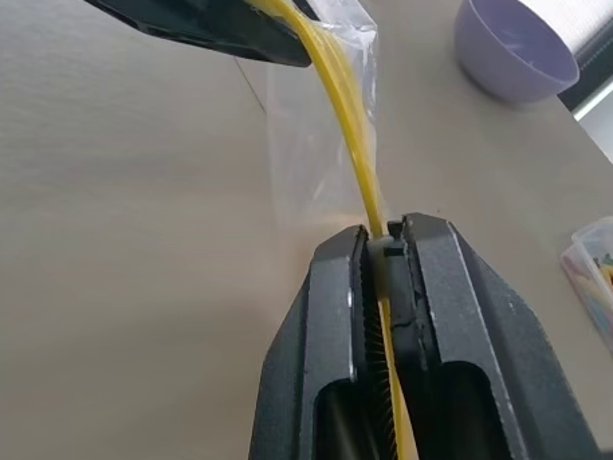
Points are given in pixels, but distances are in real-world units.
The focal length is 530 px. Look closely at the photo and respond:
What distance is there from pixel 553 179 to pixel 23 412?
1.479ft

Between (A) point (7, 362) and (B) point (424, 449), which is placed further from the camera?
(A) point (7, 362)

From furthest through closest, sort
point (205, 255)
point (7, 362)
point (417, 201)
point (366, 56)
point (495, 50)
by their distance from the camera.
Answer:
point (495, 50)
point (417, 201)
point (205, 255)
point (7, 362)
point (366, 56)

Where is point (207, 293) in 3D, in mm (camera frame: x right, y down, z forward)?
(-43, 27, 237)

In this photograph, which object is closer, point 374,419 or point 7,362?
point 374,419

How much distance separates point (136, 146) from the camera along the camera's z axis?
0.263 m

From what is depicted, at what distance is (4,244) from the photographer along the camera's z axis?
0.681 ft

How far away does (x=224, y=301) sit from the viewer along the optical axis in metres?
0.238

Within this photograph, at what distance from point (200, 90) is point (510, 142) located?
303 mm

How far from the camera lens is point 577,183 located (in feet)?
1.634

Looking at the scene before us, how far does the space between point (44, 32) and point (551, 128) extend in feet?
1.578

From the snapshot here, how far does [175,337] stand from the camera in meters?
0.219

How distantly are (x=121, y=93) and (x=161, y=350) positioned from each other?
0.464 ft

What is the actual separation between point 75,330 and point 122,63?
0.155m

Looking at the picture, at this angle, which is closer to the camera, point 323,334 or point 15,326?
point 323,334

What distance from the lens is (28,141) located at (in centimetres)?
23.7

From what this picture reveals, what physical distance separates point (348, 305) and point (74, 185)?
199 millimetres

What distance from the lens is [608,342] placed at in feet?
1.204

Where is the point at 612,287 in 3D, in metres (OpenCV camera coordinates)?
(0.242, 0.046, 0.404)

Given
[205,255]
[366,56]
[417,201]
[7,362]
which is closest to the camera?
[366,56]

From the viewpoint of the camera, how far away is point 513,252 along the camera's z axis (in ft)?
1.233

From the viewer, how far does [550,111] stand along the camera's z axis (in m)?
0.563

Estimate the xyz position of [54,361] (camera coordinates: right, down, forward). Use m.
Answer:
(-0.089, 0.046, 0.193)
